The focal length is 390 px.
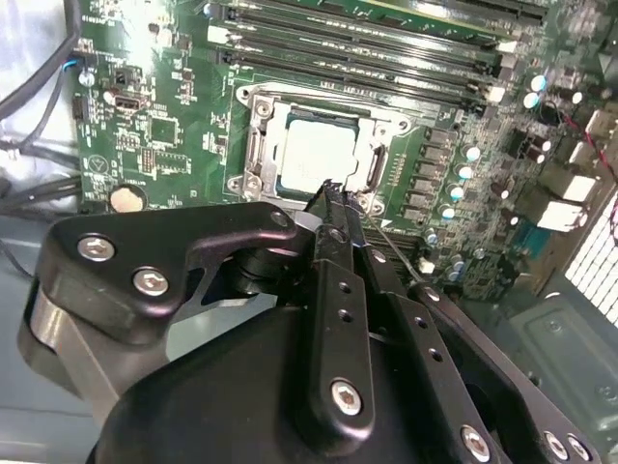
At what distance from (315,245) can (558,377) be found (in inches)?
6.83

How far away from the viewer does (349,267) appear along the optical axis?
0.354ft

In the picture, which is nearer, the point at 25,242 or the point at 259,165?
the point at 259,165

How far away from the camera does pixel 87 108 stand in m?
0.219

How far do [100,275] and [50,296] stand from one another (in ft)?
0.038

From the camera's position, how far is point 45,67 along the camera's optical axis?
6.98 inches

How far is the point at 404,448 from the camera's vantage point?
66 mm

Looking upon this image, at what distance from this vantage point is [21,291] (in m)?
0.219

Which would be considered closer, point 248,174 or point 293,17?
point 293,17

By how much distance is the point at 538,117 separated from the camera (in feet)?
0.736

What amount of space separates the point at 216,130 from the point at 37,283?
171 mm

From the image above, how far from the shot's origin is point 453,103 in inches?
8.60

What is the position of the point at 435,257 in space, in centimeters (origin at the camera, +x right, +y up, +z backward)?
(8.4, -1.8, -25.1)

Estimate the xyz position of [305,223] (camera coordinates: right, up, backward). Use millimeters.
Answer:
(-1, 2, -128)

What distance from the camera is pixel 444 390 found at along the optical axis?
0.073m

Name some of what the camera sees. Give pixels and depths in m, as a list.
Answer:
- cpu cover (260,146): 0.226 m

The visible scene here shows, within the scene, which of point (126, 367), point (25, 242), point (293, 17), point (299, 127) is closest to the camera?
point (126, 367)

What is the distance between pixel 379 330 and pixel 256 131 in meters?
0.155
